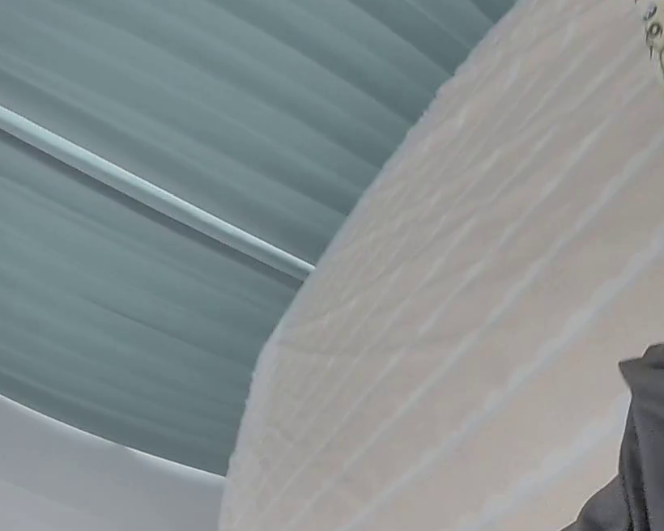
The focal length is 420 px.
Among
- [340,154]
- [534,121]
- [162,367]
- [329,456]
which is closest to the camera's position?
[534,121]

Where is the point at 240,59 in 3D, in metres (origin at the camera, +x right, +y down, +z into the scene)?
(-0.307, -0.634, 1.320)

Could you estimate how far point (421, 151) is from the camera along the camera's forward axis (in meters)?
0.829

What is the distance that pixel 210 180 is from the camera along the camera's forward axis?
5.010 feet

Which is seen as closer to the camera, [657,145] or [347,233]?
[657,145]

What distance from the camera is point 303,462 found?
0.610 metres

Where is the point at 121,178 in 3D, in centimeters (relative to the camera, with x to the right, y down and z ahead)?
(-75.8, -31.8, 152.6)

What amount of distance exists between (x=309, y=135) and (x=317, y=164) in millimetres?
103

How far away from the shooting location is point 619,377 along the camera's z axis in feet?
0.626

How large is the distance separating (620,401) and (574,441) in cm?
3.8

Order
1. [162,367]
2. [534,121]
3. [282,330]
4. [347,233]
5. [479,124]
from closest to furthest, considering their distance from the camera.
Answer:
[534,121] < [479,124] < [347,233] < [282,330] < [162,367]

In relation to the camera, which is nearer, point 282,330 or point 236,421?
point 282,330

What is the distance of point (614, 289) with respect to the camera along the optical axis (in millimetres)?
226

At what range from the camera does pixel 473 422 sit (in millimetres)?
294

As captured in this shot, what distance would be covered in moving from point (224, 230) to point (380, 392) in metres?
1.240

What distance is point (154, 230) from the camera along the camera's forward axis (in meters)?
1.636

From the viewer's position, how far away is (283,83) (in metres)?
1.350

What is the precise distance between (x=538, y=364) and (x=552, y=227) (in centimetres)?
12.7

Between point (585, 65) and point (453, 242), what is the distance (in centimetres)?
25.9

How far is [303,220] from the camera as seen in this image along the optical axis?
158.4 centimetres

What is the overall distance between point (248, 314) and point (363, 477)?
144.6 centimetres

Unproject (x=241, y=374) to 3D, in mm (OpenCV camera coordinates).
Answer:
(-440, 496, 2006)

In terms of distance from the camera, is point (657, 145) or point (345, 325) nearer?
point (657, 145)
